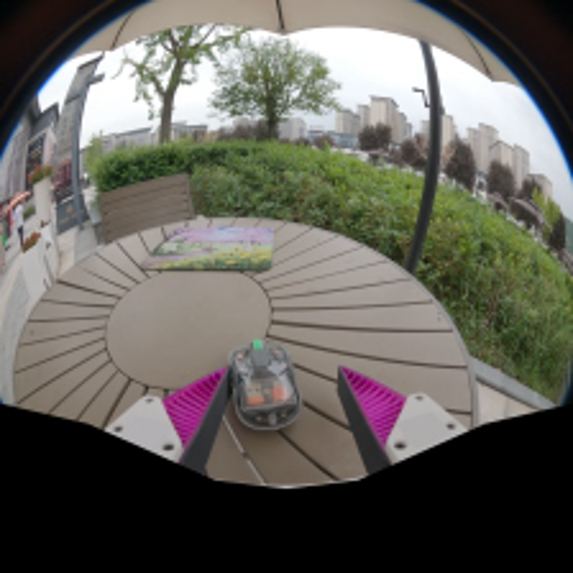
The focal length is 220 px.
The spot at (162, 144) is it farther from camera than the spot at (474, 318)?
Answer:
yes
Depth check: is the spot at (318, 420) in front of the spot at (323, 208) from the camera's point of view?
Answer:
yes
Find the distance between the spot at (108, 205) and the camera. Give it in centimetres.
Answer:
That's 75.8cm.
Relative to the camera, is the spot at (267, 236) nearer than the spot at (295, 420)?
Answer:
no
